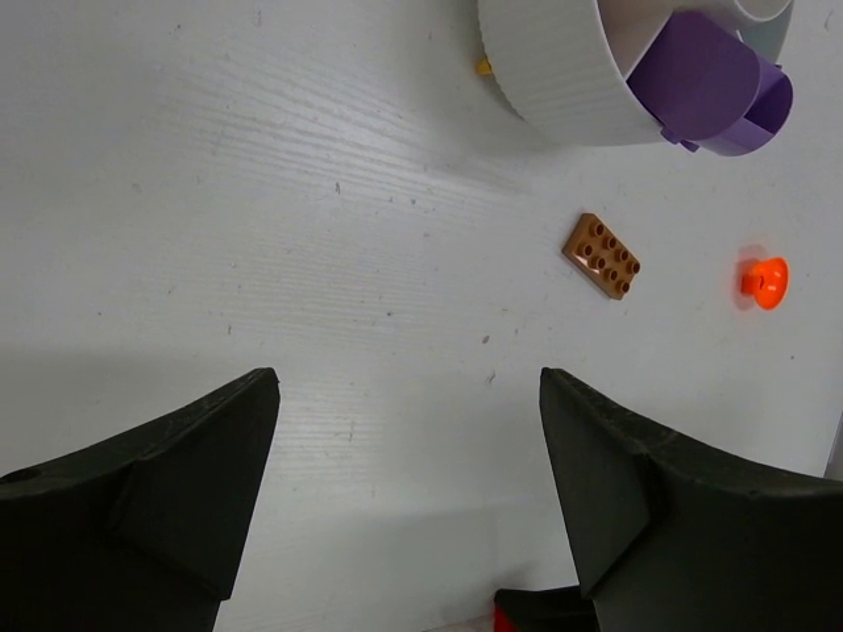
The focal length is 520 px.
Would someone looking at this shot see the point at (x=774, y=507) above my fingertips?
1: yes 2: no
2
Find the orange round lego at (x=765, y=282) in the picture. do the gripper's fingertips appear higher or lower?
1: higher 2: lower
2
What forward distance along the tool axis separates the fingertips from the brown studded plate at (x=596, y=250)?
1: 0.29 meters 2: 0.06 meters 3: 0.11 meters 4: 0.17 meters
4
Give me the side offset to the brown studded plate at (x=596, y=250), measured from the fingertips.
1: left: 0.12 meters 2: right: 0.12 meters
2
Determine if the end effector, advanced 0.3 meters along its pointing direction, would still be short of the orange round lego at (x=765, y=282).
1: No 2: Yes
1
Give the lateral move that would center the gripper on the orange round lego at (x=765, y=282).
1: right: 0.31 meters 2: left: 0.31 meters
1
